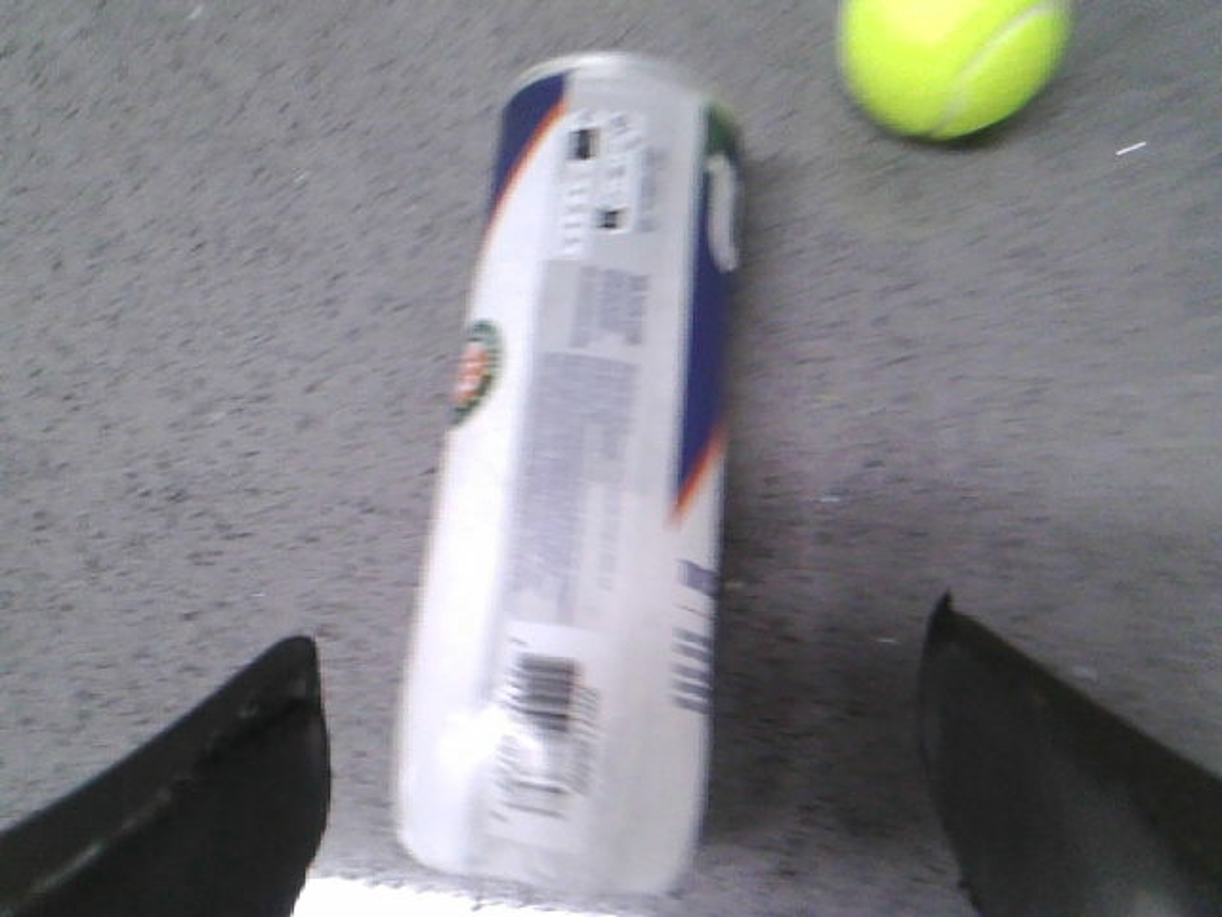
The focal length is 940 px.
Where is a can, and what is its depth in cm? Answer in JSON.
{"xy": [558, 673], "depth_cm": 20.5}
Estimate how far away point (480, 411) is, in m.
0.235
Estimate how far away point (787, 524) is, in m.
0.286
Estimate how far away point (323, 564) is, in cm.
29.2
